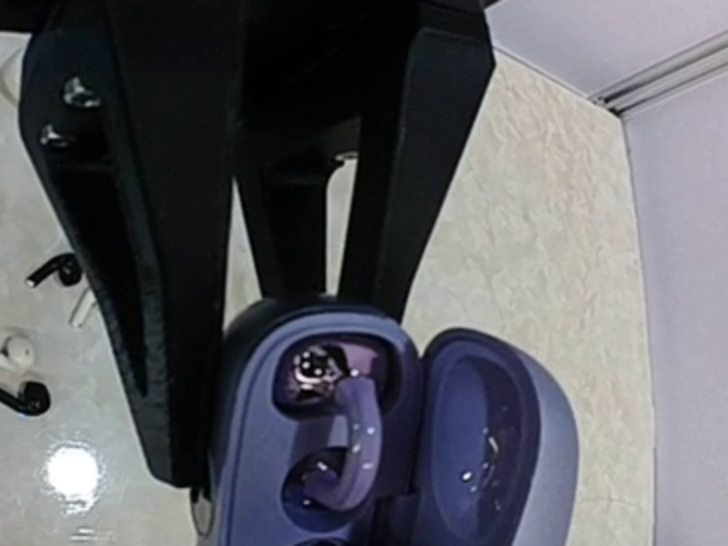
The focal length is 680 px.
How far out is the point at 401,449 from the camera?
3.69 inches

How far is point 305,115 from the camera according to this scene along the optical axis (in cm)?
12.6

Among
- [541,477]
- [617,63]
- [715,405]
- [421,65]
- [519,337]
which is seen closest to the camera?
[541,477]

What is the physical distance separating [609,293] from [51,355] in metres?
0.527

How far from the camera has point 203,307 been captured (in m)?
0.092

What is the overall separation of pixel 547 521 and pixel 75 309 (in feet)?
1.058

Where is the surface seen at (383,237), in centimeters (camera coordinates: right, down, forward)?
(0.3, -0.6, 10.7)

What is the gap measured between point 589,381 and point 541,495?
0.566 meters

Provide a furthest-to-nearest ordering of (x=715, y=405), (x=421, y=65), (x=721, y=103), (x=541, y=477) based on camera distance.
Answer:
1. (x=721, y=103)
2. (x=715, y=405)
3. (x=421, y=65)
4. (x=541, y=477)

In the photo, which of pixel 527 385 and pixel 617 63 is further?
pixel 617 63

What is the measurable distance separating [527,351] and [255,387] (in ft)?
1.661

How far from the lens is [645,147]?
0.760m

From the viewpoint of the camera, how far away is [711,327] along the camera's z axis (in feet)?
2.150

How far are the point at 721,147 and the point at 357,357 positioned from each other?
723 mm

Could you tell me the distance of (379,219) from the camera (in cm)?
10.7

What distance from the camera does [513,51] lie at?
720 millimetres

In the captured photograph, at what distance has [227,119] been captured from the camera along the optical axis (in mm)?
88

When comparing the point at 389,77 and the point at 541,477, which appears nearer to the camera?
the point at 541,477

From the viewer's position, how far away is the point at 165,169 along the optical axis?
85mm

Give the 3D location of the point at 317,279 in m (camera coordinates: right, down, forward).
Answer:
(-0.009, 0.001, 0.137)

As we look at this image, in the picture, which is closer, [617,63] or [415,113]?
[415,113]

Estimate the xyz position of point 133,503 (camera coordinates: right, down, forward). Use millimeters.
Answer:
(-124, 127, 343)

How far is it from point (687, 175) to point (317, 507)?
28.99 inches
